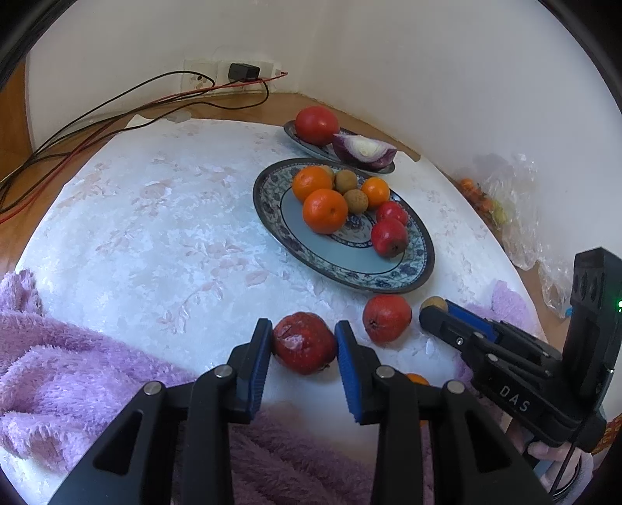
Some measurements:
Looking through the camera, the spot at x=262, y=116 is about 14.9 in away.
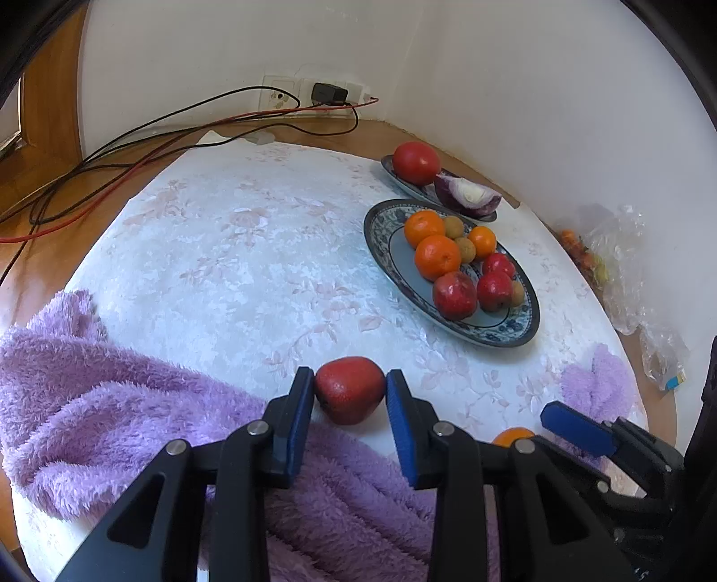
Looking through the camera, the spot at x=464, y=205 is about 10.7 in away.
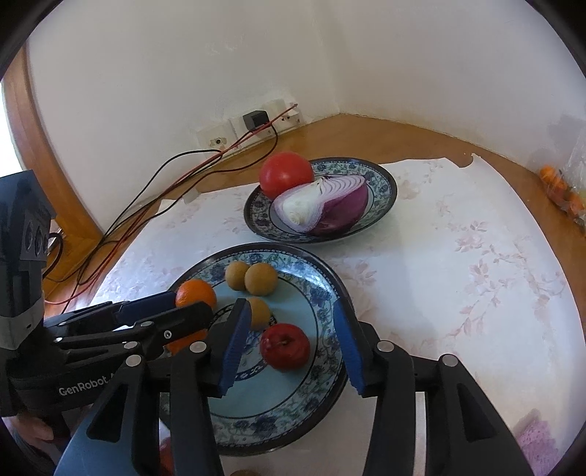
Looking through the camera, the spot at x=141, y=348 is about 3.0 in away.
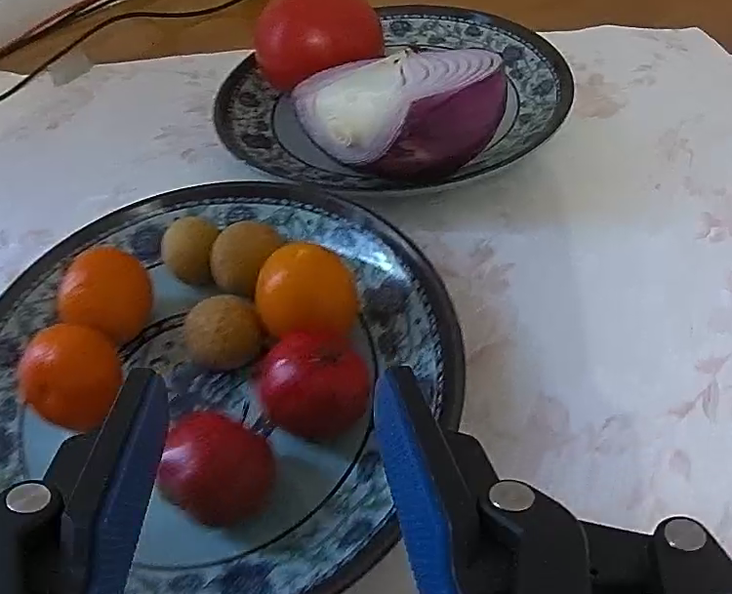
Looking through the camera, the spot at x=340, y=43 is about 10.4 in away.
